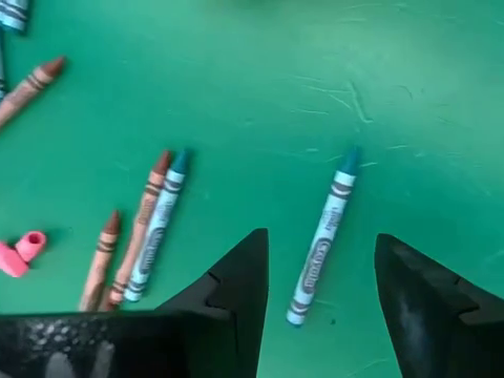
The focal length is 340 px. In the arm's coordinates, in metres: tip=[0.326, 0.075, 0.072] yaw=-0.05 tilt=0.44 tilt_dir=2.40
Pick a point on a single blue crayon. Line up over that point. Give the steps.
Single blue crayon: pixel (322, 236)
Where the gripper would land: (352, 223)
Error right in the image ~ -0.013 m
Error up in the image ~ -0.006 m
Image right, in the arm's axes = (cos(yaw), sin(yaw)) = (cos(-0.05), sin(-0.05)) = (0.999, -0.050)
Image up, in the arm's axes = (-sin(yaw), cos(yaw)) = (0.050, 0.999)
Move = error right * image right + error up * image up = -0.013 * (0.999, -0.050) + (-0.006) * (0.050, 0.999) = (-0.013, -0.005) m
New position = tip + move = (0.326, 0.075) + (-0.013, -0.005) = (0.313, 0.070) m
Length of the move = sqrt((-0.013)**2 + (-0.005)**2) = 0.014 m
Lined up already (within 0.02 m)? 0.014 < 0.02, so yes
